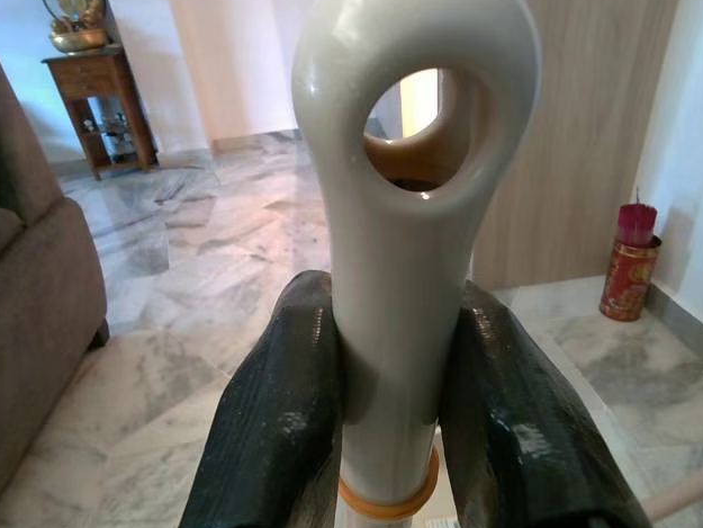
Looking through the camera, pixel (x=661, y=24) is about 1018 mm away.
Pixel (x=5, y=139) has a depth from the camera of 976 mm.
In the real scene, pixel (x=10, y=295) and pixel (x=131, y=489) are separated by 465 mm, point to point.
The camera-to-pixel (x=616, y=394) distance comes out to 1020 mm.
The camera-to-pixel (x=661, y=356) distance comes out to 1102 mm.
